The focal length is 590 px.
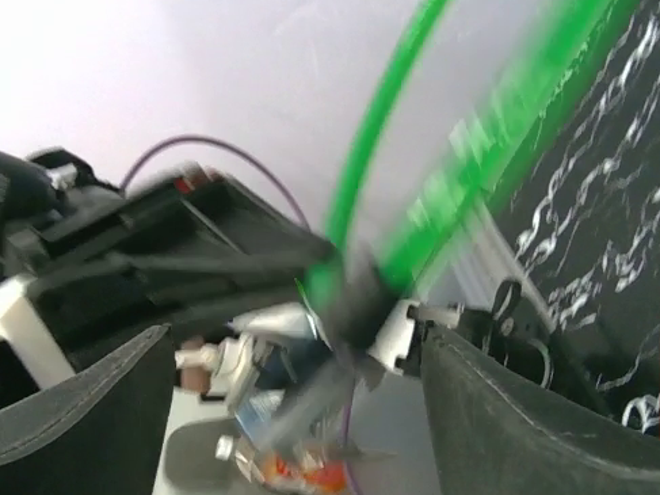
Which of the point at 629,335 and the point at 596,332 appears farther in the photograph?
the point at 596,332

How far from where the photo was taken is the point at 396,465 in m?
0.791

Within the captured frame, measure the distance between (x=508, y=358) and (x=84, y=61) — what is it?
22.70 inches

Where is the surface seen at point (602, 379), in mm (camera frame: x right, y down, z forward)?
(234, 113, 512)

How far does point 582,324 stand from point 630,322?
0.056m

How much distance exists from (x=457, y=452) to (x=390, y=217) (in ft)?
2.402

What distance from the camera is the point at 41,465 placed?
0.234ft

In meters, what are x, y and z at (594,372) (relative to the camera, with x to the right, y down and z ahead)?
(0.232, 0.110, 0.523)

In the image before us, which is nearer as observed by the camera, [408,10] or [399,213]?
[408,10]

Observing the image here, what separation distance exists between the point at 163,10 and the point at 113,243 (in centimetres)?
50.5

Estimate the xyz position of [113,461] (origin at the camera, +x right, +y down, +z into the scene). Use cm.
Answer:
(-3.7, 3.7, 9.8)

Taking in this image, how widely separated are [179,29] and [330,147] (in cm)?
23.3

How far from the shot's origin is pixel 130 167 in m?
0.767

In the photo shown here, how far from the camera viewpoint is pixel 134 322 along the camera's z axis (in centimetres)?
24.5

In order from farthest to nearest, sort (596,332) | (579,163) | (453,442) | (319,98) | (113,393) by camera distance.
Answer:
(319,98)
(579,163)
(596,332)
(453,442)
(113,393)

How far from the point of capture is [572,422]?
8.6 centimetres

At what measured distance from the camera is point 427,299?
0.855 m

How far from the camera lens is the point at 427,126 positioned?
30.32 inches

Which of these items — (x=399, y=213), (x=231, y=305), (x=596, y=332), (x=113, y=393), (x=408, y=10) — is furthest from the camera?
(x=399, y=213)

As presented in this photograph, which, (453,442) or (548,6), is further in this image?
(548,6)

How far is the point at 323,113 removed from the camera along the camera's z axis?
2.452ft

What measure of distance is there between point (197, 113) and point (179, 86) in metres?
0.039

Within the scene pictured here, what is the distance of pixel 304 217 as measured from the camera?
821 millimetres
